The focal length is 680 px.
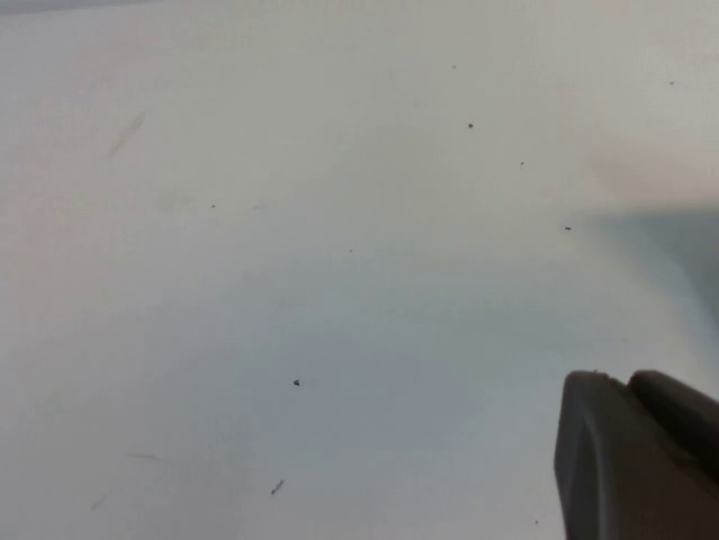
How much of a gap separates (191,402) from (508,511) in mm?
139

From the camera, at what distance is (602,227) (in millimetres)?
340

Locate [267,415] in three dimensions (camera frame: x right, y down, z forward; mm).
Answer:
(-36, 57, 282)

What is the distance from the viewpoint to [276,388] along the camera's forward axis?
292 millimetres

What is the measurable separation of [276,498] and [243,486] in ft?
0.050

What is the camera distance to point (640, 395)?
102 mm

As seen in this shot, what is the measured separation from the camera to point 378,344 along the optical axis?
30.2 cm

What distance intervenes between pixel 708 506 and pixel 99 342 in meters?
0.304

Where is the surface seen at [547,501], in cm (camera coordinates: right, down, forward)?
(6.7, 7.7, 23.7)

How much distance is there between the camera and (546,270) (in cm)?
32.2

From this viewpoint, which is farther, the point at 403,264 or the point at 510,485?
the point at 403,264

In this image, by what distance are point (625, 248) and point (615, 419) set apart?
25.6 cm

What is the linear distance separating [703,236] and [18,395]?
1.072 feet

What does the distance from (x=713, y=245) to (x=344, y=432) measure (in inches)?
7.56

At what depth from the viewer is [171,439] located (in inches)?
11.04

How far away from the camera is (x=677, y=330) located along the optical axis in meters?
0.284

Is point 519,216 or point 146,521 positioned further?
point 519,216

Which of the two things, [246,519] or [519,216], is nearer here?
[246,519]

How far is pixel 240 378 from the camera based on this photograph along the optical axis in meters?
0.299

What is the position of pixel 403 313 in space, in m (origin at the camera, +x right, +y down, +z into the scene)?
(0.023, 0.016, 0.315)

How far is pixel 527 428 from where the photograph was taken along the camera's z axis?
259mm
